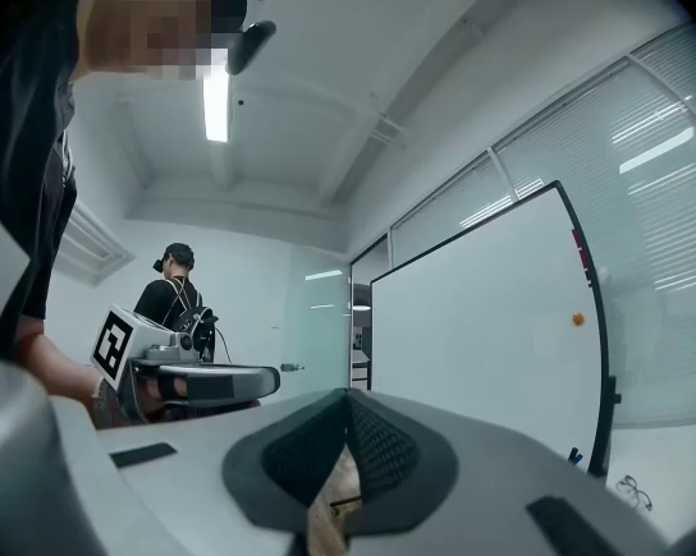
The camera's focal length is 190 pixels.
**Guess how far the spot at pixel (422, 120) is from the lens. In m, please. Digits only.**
1.55

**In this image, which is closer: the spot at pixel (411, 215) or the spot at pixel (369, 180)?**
spot at pixel (411, 215)

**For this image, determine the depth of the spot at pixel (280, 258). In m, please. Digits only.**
2.44

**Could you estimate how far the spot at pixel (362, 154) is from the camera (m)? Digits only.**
2.25

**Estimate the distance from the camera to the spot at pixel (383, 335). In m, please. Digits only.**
1.18

